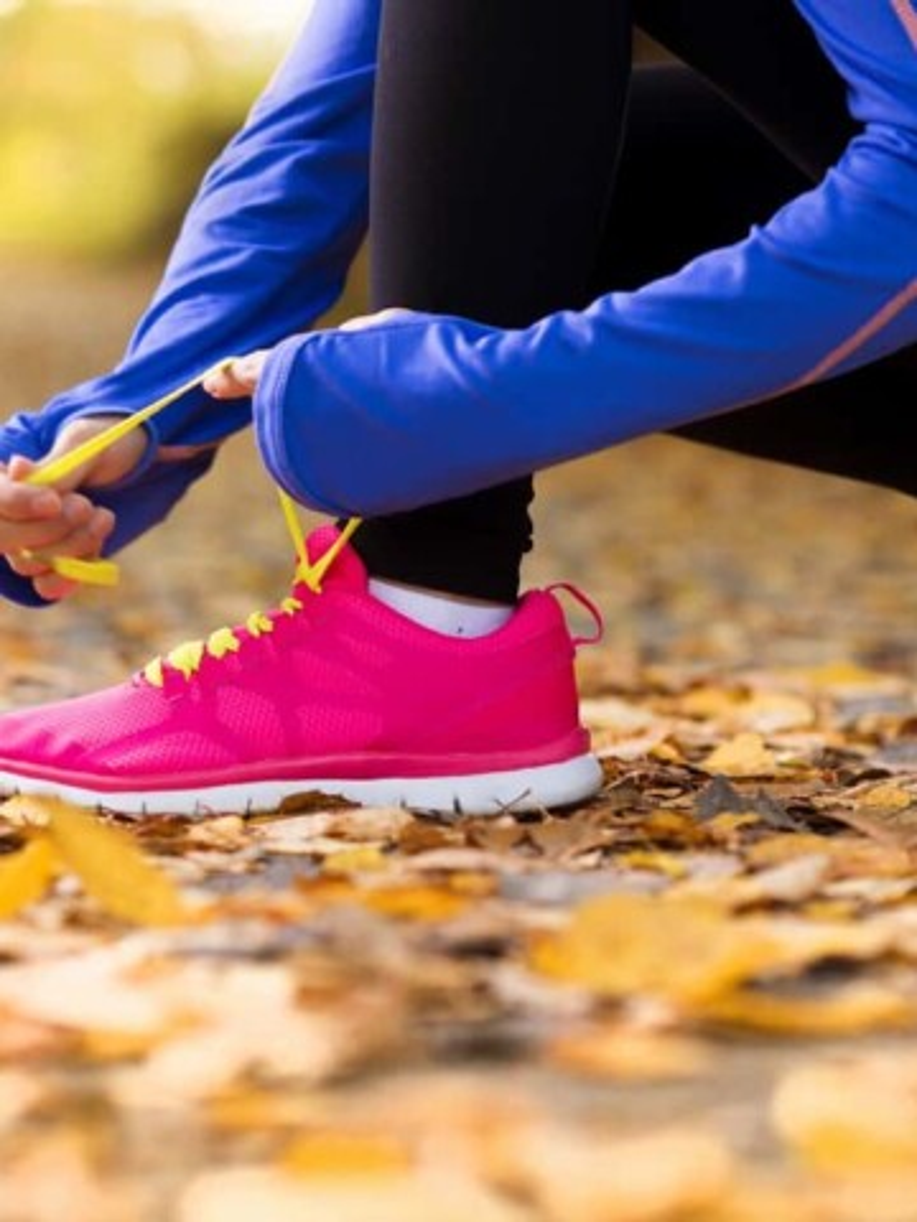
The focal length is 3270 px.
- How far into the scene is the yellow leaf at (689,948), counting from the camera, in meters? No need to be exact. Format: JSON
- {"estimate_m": 1.03}
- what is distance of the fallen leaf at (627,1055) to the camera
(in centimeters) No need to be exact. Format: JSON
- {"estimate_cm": 96}
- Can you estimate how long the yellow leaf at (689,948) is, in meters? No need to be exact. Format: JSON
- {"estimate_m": 0.11}
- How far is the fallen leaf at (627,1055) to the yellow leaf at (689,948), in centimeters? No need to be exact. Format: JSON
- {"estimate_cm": 8}
